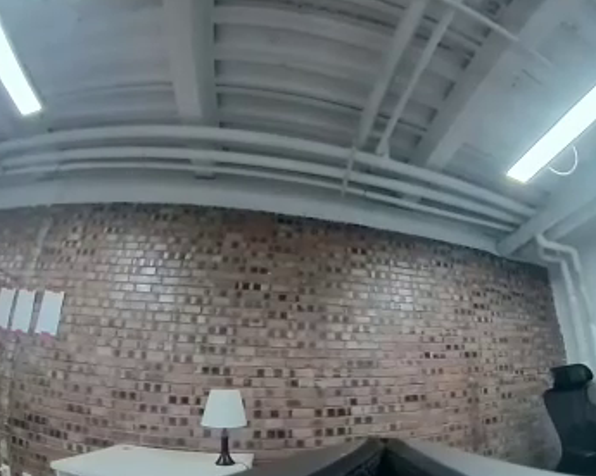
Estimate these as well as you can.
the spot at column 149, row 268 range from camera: 1.764m
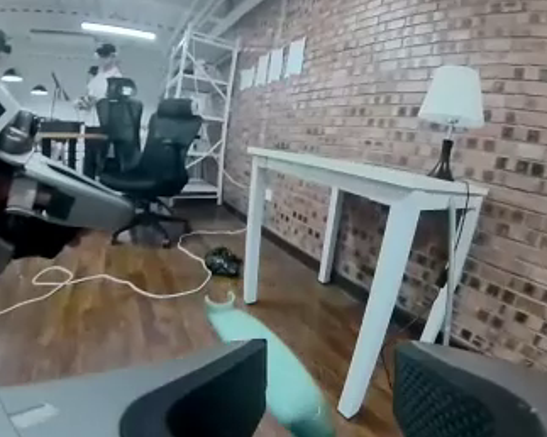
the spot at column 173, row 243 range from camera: 1.926m
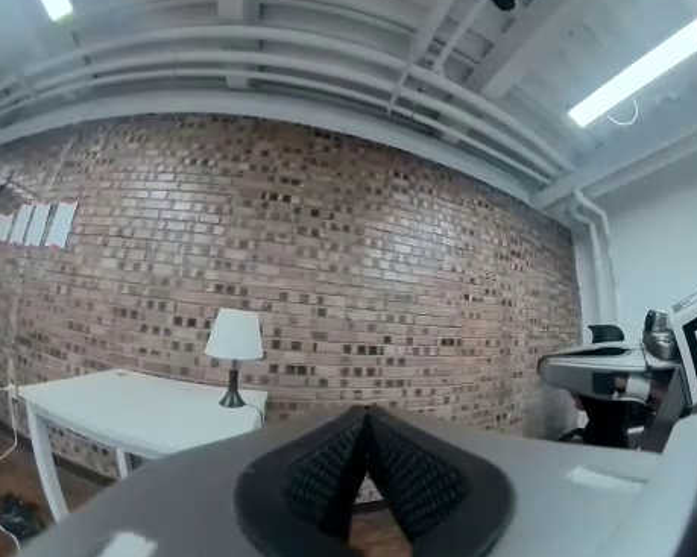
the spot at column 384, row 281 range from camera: 1.286m
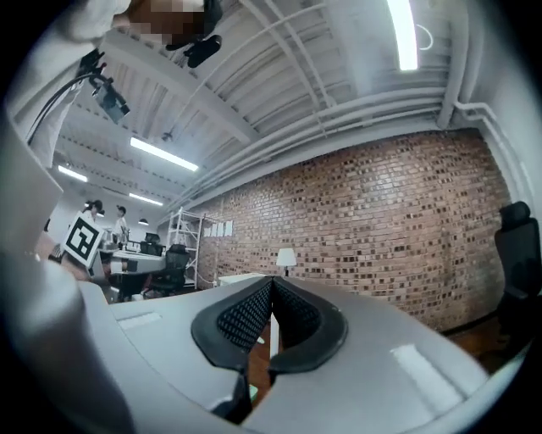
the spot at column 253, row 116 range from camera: 1.662m
